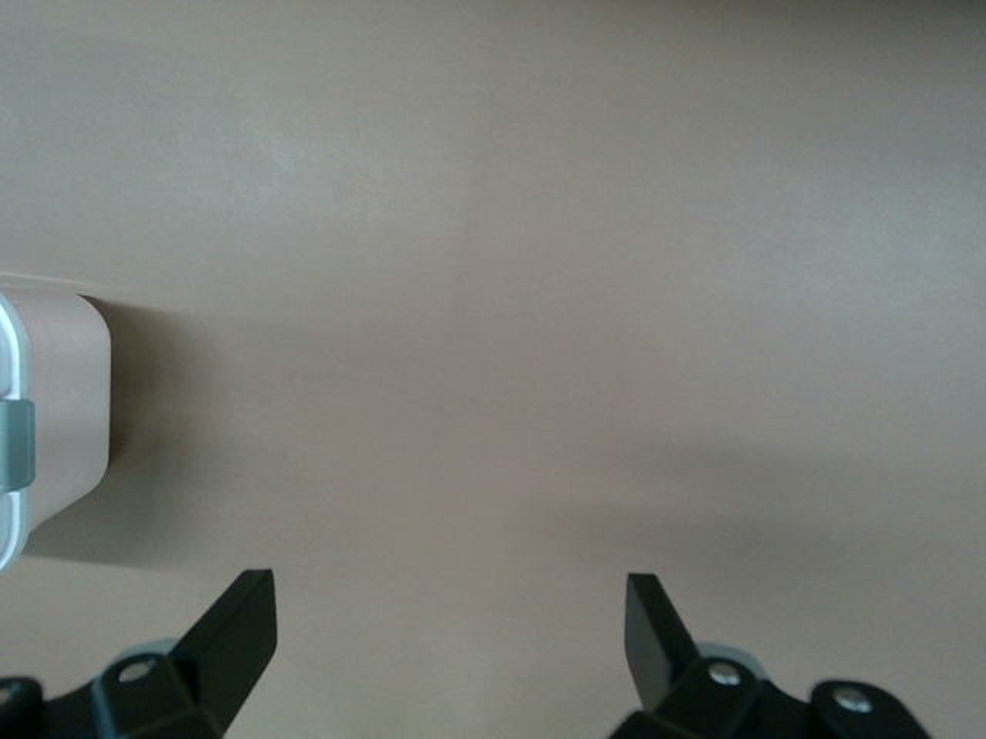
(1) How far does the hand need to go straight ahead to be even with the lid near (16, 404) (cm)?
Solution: ~24.8 centimeters
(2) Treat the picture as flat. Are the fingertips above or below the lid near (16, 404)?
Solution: below
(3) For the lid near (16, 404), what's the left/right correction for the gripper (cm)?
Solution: left 31.7 centimeters
